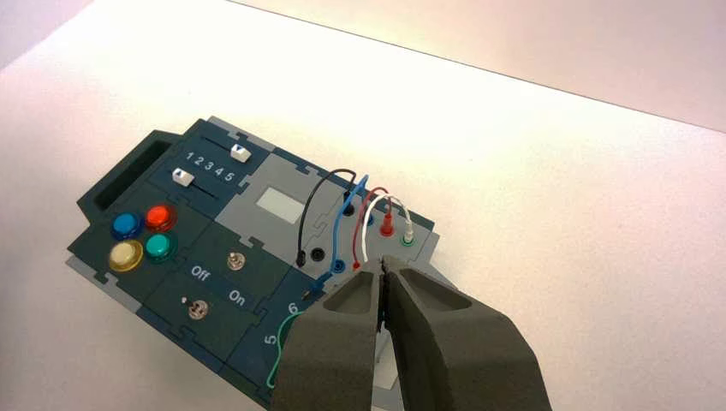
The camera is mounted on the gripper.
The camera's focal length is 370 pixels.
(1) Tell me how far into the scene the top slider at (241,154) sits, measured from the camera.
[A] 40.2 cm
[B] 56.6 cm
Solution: [A] 40.2 cm
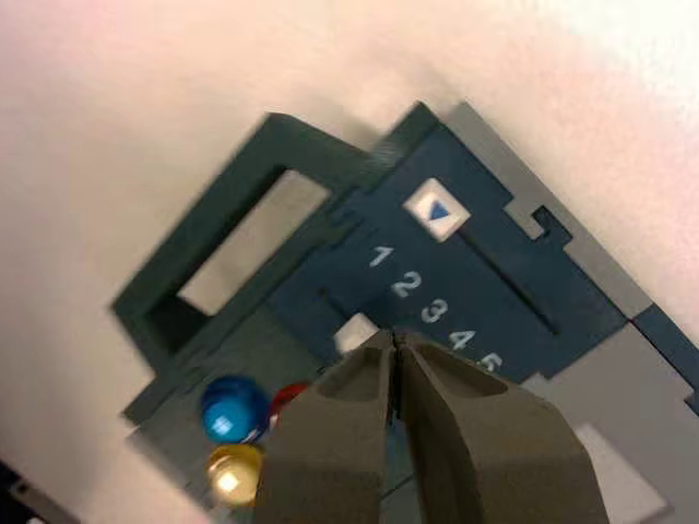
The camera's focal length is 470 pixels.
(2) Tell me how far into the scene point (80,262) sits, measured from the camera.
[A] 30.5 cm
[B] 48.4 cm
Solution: [A] 30.5 cm
